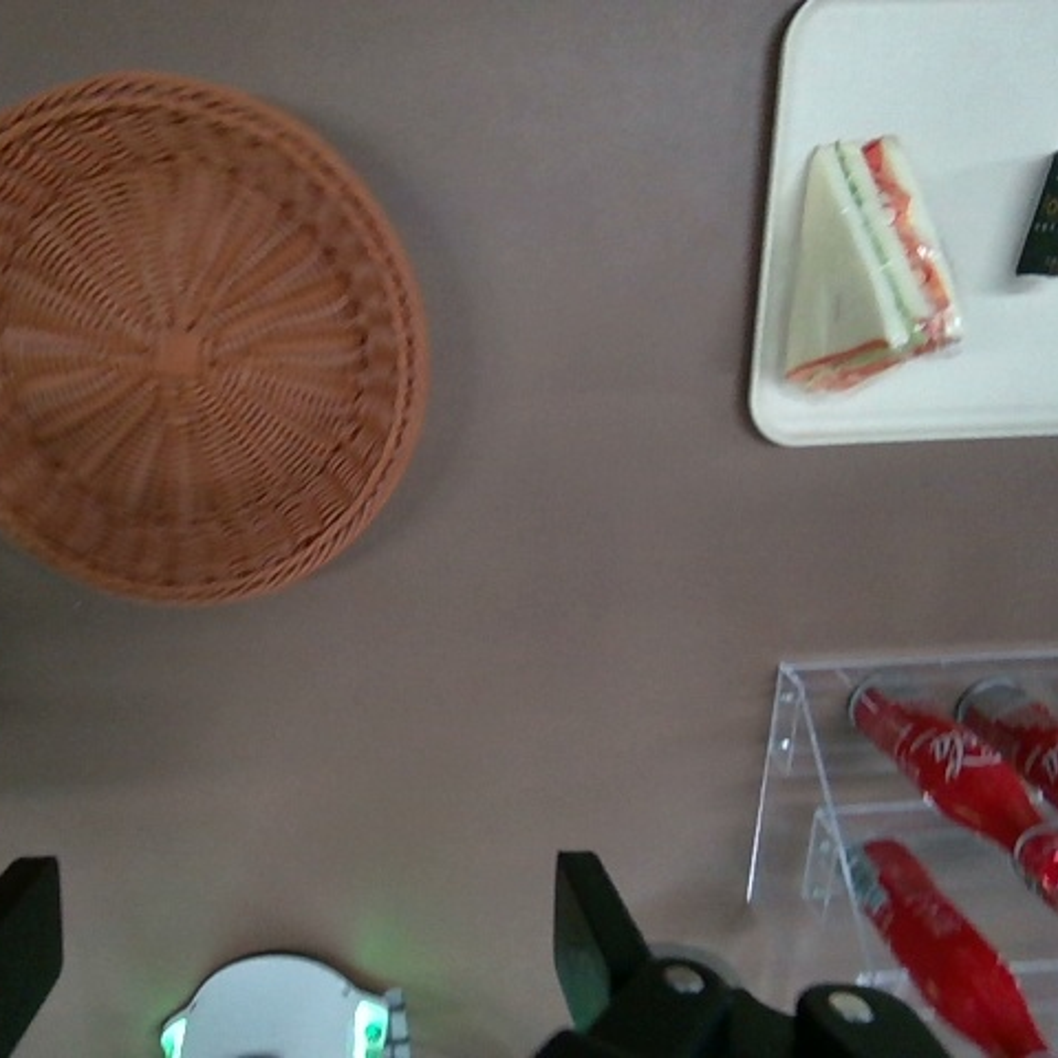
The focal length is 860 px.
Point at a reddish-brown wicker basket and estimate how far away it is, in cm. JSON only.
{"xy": [162, 331], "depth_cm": 51.5}
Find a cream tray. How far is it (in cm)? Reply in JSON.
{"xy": [977, 111], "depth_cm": 51.0}
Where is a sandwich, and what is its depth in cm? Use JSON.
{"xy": [867, 276], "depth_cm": 47.2}
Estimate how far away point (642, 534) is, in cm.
59.3
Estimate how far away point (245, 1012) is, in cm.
69.8
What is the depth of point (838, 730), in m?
0.656
